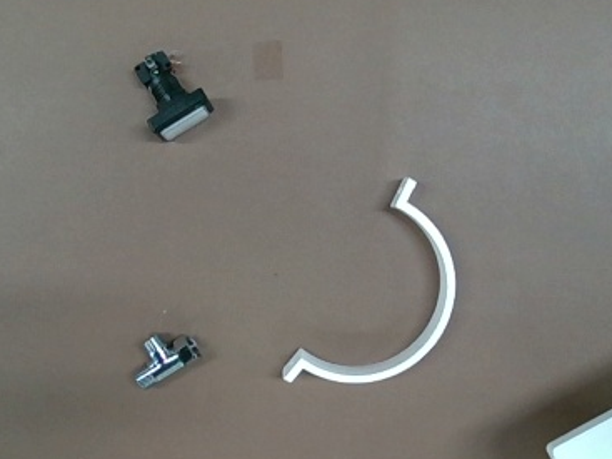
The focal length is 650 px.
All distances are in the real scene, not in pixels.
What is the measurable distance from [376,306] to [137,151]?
0.239 metres

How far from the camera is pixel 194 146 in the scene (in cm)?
53.9

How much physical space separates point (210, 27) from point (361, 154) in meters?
0.158

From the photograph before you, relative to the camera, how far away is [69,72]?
1.740 feet

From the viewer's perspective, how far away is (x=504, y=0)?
54.6 centimetres

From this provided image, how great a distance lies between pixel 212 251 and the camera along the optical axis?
54.4 centimetres

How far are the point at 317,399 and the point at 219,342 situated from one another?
9.9 cm

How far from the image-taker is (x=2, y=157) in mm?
531

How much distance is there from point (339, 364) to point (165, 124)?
0.808ft

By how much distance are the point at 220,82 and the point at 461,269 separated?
0.828 feet

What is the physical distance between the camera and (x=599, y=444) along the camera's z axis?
19.58 inches

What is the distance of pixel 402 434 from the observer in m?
0.562

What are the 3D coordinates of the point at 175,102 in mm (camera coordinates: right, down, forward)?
(-102, -98, 511)

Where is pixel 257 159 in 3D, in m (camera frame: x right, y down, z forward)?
(-0.041, -0.057, 0.542)

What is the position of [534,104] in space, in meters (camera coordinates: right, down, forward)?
(0.184, -0.100, 0.552)

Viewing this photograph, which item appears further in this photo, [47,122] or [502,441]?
[502,441]

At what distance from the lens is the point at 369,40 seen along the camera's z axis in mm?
542

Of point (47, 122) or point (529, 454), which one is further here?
point (529, 454)

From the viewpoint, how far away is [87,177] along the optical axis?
53.6 centimetres

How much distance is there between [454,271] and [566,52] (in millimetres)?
195
